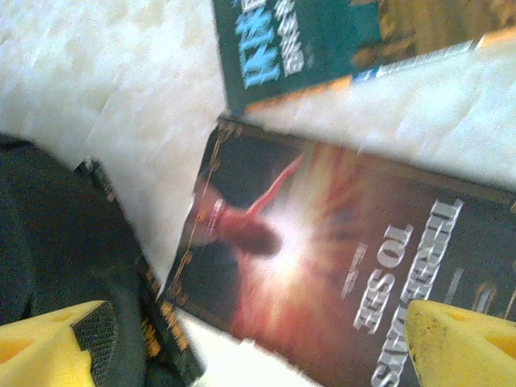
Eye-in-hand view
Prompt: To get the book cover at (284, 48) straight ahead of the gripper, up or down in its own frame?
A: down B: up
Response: B

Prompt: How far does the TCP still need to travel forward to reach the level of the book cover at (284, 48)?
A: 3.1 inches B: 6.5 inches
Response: B

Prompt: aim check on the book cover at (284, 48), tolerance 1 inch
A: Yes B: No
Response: B

